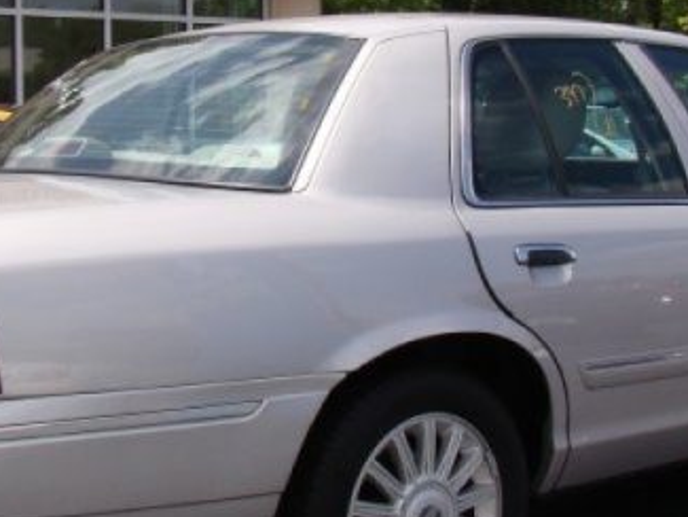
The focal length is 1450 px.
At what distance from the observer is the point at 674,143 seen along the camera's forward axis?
4.43m

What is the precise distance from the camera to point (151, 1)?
16531 millimetres

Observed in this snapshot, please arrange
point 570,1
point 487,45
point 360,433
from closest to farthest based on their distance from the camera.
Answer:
1. point 360,433
2. point 487,45
3. point 570,1

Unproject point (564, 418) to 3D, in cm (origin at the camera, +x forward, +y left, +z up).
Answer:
(389, -58, -42)

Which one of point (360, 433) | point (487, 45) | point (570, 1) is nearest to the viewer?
point (360, 433)

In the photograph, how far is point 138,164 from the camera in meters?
3.81

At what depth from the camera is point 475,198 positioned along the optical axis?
3.79 m

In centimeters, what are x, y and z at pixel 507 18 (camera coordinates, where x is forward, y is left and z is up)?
(454, -51, 76)

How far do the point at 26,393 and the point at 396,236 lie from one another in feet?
3.39

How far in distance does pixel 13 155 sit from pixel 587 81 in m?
1.73

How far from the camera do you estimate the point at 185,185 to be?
360 cm

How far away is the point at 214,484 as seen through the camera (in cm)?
318

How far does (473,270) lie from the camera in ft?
12.0

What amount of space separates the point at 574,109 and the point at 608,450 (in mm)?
990

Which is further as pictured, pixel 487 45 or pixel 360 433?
pixel 487 45

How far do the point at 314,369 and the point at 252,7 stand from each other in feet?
47.9

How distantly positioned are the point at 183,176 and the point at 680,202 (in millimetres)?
1545

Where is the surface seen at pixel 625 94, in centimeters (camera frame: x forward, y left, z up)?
(444, -86, 50)

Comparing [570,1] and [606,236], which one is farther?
[570,1]

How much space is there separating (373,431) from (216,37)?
1.47 m

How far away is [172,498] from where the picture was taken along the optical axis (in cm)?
314

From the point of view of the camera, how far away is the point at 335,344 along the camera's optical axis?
11.0ft
